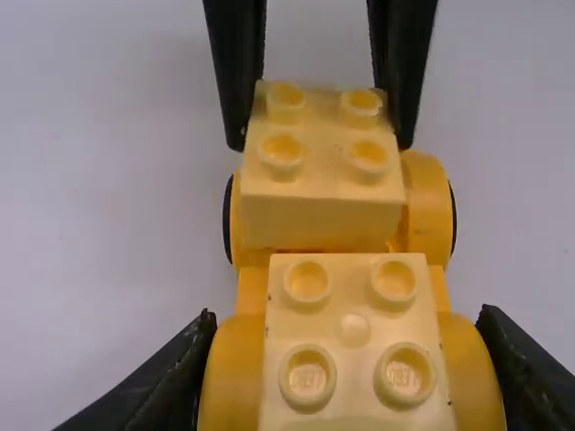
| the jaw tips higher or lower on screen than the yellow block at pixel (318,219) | Lower. |
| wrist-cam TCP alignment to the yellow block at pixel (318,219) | Left 0.3 cm; up 3.2 cm. |
